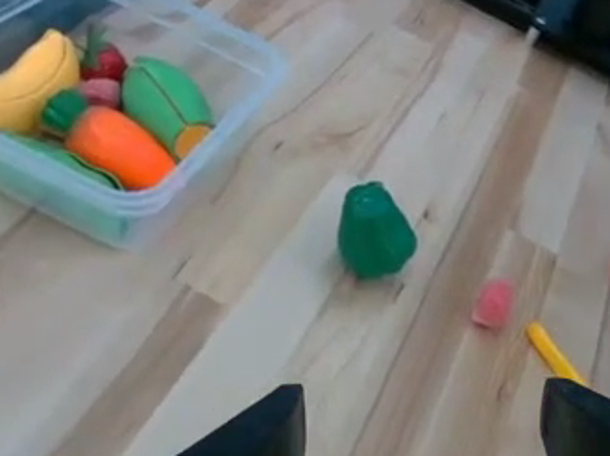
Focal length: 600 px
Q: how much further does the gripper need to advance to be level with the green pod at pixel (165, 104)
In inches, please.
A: 11.2 inches.
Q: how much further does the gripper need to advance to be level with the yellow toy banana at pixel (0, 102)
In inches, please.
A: 10.3 inches.
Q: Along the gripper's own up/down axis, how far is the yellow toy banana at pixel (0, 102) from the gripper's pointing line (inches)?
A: 1.9 inches up.
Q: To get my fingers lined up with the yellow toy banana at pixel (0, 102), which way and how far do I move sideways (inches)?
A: 8.6 inches left.
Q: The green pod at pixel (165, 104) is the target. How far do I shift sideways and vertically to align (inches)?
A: 5.2 inches left; 1.8 inches up.
